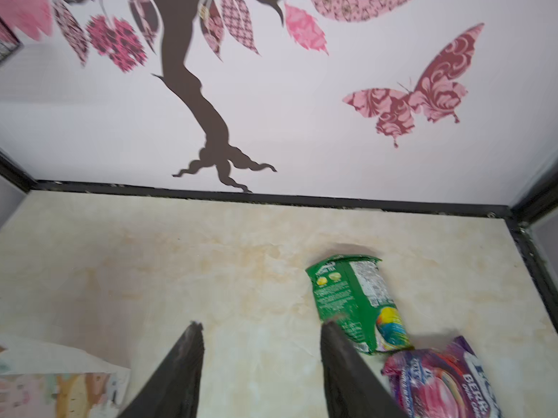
Align with the green pouch: left or right?
right
Tell me how much farther the gripper must advance to line up with the green pouch.
8.1 inches
